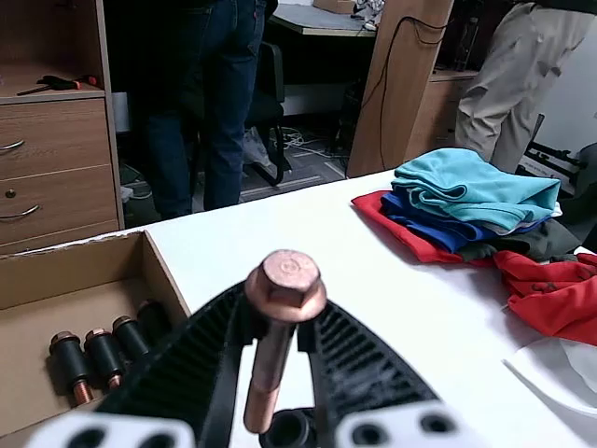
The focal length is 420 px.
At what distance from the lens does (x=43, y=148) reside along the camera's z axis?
3.392 ft

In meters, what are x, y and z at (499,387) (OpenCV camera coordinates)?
(0.168, 0.137, 0.354)

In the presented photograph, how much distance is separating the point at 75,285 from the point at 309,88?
97.97 inches

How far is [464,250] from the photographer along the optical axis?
0.48 m

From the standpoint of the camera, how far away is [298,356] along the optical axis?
0.35 meters

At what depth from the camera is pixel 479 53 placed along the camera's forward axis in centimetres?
203.3

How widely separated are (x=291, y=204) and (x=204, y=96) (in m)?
0.85

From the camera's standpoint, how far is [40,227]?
1145mm

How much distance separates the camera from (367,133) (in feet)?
7.12

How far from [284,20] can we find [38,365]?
6.733 ft

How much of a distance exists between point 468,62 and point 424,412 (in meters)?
2.28

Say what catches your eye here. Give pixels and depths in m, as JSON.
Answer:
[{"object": "copper bolt", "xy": [284, 283], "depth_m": 0.115}]

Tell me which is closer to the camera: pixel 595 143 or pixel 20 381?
pixel 20 381

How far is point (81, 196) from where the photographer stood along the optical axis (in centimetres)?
116.4

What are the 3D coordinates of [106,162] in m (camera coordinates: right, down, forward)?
(-0.523, -0.168, 1.150)

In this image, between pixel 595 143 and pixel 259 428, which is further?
pixel 595 143

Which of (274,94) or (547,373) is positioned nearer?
(547,373)

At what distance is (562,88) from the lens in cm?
227.5
